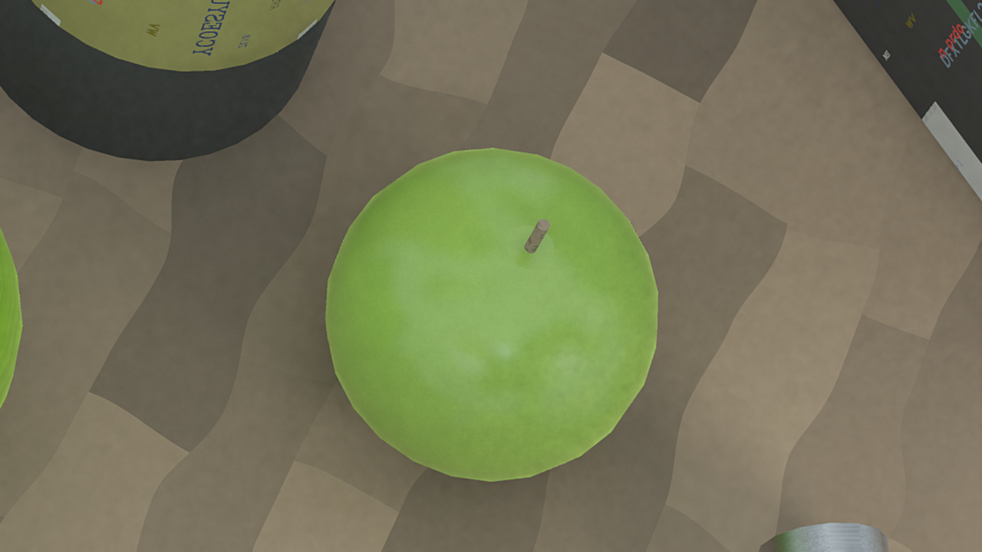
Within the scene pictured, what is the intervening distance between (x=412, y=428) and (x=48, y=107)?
0.356 feet

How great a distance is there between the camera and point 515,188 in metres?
0.737

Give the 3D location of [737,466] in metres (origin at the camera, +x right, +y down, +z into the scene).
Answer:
(0.052, 0.040, 0.791)

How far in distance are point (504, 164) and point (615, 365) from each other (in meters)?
0.046

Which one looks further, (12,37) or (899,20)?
(899,20)

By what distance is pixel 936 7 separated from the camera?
81.5 cm

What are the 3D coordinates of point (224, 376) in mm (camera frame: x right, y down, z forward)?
(-55, 21, 771)

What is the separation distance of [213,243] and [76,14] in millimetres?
65

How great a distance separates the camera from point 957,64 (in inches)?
32.21

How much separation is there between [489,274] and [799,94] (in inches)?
5.31

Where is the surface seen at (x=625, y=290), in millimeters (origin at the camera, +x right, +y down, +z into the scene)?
(27, 3, 737)

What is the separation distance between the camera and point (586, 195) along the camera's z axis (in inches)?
29.29

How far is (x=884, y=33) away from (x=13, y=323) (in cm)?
22.9

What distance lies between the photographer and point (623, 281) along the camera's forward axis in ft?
2.420

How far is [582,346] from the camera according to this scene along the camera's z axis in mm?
730

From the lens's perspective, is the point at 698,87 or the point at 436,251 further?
the point at 698,87

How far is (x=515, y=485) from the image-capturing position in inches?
30.56

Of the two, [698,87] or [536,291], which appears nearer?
[536,291]

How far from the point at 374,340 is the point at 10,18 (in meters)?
0.105

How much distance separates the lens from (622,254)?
74.0cm

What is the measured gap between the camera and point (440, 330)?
725mm
